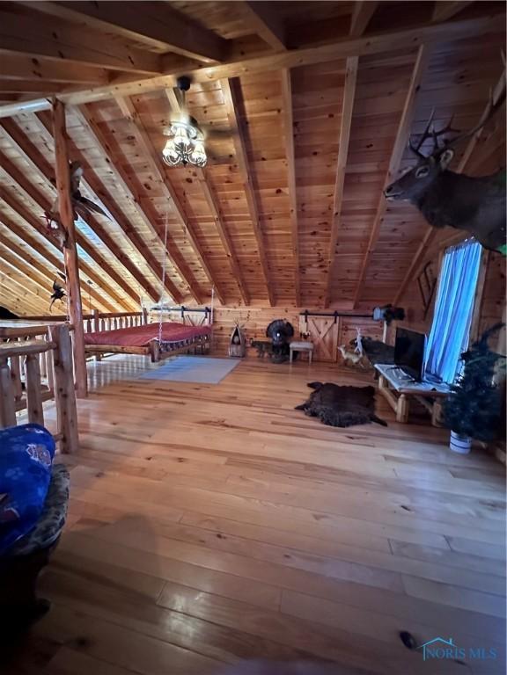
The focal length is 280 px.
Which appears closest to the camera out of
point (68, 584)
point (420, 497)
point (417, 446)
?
point (68, 584)

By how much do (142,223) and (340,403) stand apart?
14.7 feet

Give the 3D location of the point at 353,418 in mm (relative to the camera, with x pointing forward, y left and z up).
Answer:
(3199, -1136, -926)

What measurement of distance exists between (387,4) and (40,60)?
10.4 feet

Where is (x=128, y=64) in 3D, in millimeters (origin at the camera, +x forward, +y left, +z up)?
(2580, 1150, 2506)

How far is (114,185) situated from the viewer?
14.4 feet

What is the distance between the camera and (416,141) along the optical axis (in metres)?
3.15

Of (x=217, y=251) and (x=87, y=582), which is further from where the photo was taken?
(x=217, y=251)

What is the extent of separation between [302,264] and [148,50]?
3587 mm

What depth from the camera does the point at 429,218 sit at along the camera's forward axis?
2641 mm

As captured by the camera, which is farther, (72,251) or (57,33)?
(72,251)

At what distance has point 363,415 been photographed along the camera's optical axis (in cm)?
330

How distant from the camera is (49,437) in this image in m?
1.46

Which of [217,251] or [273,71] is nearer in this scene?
[273,71]

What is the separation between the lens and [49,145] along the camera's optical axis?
3900 millimetres

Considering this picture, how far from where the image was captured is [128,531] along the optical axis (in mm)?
1657

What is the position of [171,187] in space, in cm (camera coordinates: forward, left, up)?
(421, 123, 225)

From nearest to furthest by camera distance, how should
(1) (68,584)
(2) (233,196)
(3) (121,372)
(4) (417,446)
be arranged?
(1) (68,584) → (4) (417,446) → (2) (233,196) → (3) (121,372)

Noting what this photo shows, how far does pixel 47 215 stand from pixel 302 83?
326 centimetres

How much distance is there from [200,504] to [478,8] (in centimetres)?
415

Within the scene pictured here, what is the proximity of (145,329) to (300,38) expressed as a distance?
459cm

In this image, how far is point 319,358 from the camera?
674 centimetres

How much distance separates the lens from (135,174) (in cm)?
420
